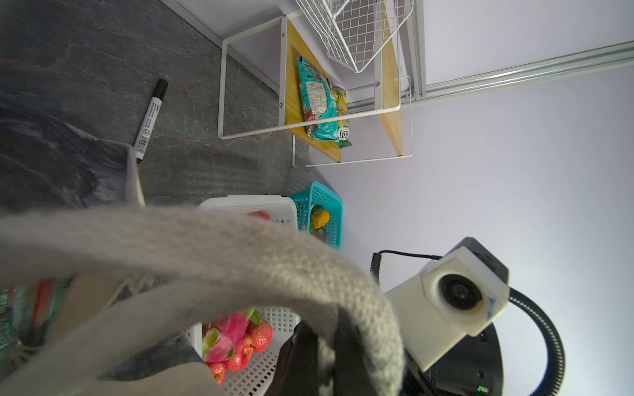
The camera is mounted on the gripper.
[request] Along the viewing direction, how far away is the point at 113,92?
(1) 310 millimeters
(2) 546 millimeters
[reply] (1) 310 millimeters
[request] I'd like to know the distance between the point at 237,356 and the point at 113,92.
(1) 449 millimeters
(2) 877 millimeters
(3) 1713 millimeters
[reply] (1) 449 millimeters
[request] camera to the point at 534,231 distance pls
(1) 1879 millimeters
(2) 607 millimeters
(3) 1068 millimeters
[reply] (2) 607 millimeters
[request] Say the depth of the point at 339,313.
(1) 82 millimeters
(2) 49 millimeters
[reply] (1) 82 millimeters
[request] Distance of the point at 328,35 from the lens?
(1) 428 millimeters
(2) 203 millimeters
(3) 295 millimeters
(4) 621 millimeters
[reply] (3) 295 millimeters
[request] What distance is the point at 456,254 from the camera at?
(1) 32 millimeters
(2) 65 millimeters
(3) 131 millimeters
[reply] (3) 131 millimeters
